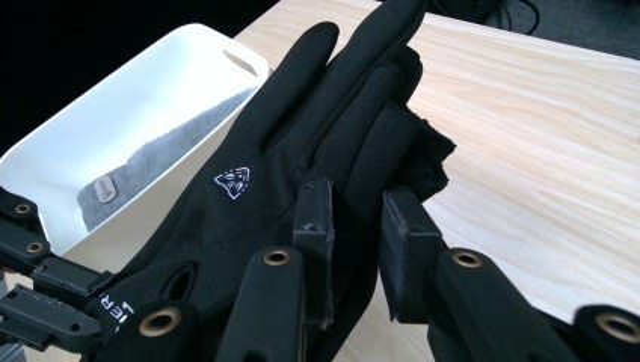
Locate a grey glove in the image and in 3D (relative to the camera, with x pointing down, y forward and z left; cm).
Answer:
(130, 177), at (-0.5, 32.4, 18.7)

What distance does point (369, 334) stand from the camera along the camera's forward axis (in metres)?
0.25

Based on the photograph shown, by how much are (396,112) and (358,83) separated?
18mm

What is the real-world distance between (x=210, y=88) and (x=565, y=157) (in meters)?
0.42

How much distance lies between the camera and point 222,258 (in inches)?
3.91

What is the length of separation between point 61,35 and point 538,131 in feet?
2.53

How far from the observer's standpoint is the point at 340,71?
0.11 metres

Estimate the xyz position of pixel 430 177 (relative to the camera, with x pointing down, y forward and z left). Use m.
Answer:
(-0.002, 0.102, -0.035)

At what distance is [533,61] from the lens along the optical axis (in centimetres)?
34.4

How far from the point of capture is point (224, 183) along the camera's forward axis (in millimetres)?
116

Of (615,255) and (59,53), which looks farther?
(59,53)

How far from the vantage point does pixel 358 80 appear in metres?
0.11

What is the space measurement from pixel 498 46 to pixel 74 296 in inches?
17.18

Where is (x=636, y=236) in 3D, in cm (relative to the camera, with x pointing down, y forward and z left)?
(3.9, 23.4, -22.8)

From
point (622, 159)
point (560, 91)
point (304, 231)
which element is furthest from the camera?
point (560, 91)

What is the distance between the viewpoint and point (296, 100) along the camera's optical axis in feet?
0.39

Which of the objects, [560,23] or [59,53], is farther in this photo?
[560,23]

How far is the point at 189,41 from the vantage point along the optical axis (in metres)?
0.41
